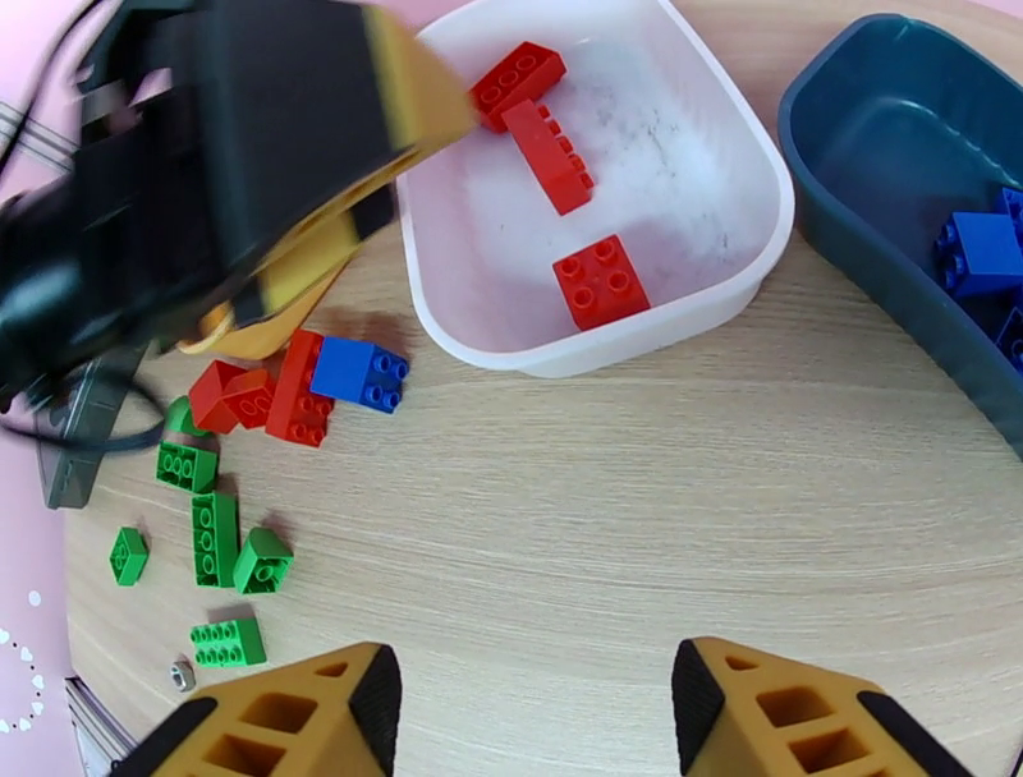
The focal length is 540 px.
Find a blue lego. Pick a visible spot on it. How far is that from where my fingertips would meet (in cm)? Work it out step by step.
Where the fingertips would meet: pixel (540, 670), depth: about 9.0 cm
Blue lego: pixel (359, 373), depth: about 26.6 cm
Forward = object depth - fingertip depth = 26.6 - 9.0 = 17.6 cm
Right of the fingertips: about -8.8 cm
Down from the fingertips: about -6.4 cm
Straight-line distance = sqrt(forward^2 + right^2 + down^2) = sqrt(17.6^2 + (-8.8)^2 + (-6.4)^2) = 20.7 cm
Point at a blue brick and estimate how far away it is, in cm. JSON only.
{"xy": [964, 262], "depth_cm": 16.8}
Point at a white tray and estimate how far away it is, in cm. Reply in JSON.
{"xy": [695, 184], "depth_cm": 25.2}
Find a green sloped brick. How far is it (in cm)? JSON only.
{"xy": [215, 511], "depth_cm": 30.4}
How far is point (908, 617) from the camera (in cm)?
17.6
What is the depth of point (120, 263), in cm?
6.9
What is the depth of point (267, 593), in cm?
30.2
